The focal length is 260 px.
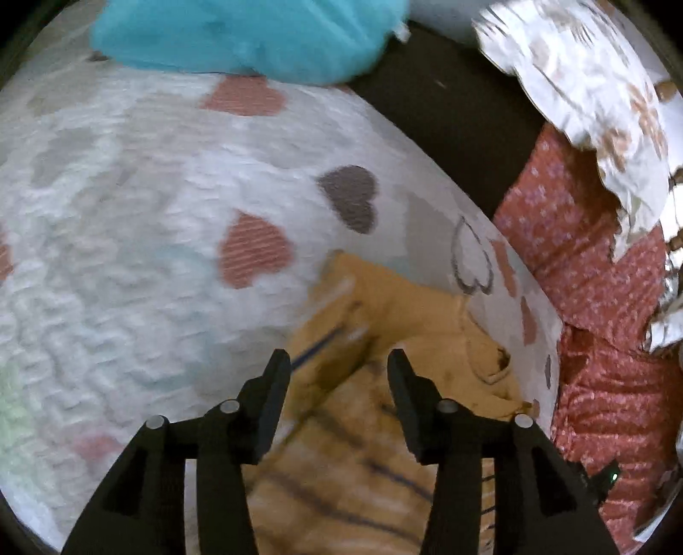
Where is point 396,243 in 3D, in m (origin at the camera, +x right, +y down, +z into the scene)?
(0.060, -0.045, 0.267)

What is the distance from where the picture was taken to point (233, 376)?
0.16 metres

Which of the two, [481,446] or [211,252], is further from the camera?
[211,252]

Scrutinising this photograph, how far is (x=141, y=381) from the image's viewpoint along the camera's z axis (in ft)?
0.40

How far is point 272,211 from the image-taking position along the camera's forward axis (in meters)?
0.21

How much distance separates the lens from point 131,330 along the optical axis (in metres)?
0.13

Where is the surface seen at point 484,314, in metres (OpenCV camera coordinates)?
(0.198, 0.038, 0.320)

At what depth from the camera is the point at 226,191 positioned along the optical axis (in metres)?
0.19

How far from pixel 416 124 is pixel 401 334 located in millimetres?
342

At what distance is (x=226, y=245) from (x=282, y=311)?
6.5 centimetres

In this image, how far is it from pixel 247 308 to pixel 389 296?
110mm

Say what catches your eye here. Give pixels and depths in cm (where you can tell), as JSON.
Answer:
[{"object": "small yellow shirt", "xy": [384, 333], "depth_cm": 20.1}, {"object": "teal cushion", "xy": [255, 33]}, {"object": "white quilt", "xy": [127, 238], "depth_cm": 13.9}]

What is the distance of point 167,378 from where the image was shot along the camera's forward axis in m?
0.13

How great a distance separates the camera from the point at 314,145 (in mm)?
246

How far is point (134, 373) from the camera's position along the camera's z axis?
12.1 cm

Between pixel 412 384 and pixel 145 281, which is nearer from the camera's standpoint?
pixel 412 384

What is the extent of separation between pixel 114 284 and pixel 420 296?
0.25m

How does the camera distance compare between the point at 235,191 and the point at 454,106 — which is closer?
the point at 235,191
